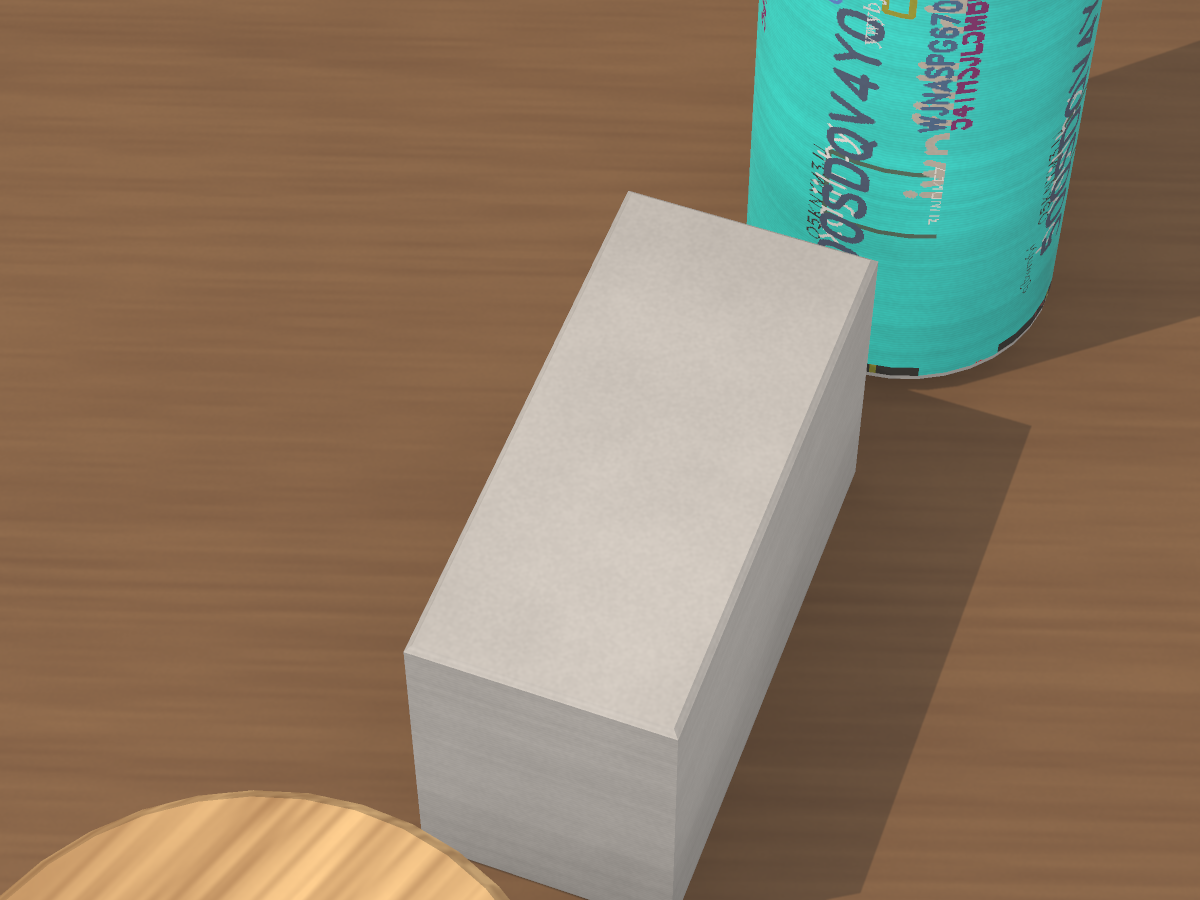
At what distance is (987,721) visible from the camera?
19.27 inches

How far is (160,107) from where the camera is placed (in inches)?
22.28

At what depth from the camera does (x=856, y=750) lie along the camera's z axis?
1.596ft

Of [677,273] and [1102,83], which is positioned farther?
[1102,83]

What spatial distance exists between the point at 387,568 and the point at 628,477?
7.2 centimetres

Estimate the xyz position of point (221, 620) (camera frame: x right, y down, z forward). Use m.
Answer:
(-0.061, 0.027, 0.501)

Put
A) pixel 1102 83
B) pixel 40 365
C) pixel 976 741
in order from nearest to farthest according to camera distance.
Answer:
pixel 976 741 < pixel 40 365 < pixel 1102 83

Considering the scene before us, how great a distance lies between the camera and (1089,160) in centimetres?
55.8

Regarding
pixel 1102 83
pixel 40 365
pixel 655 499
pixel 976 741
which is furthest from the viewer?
pixel 1102 83

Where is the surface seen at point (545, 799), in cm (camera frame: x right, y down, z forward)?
(-0.8, 5.0, 45.0)

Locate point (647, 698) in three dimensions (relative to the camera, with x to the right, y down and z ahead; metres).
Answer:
(0.006, 0.034, 0.426)

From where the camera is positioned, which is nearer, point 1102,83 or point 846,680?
point 846,680

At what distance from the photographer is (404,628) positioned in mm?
500

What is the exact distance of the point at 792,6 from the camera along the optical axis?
18.49 inches

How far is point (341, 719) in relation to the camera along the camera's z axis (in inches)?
19.29

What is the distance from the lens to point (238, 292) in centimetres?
54.1

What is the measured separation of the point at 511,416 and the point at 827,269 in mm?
77

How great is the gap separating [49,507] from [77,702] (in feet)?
0.126

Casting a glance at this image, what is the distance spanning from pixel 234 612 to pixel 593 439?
0.081 metres

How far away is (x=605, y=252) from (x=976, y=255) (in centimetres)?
6.6

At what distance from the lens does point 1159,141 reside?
56.1 cm

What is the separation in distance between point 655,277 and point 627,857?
8.7 cm
